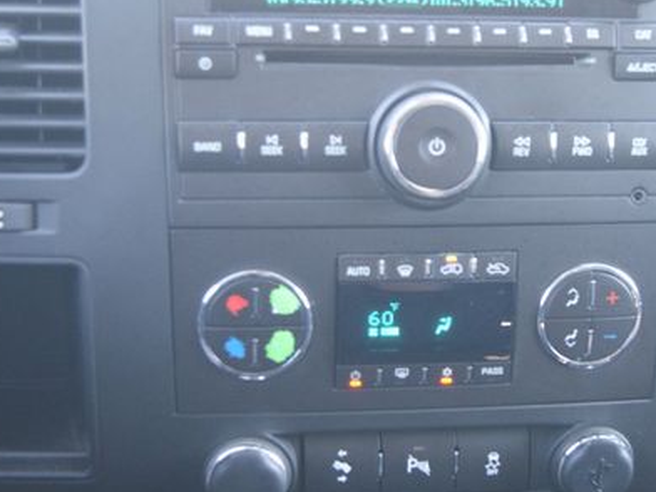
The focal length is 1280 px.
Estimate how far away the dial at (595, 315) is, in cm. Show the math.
Edges: (537, 315), (642, 315)
True size ~ 4.3 cm
Apparent size = 642 - 537 = 105 px
Distance = focal length * true size / apparent size = 1280 * 4.3 / 105 = 52.4 cm
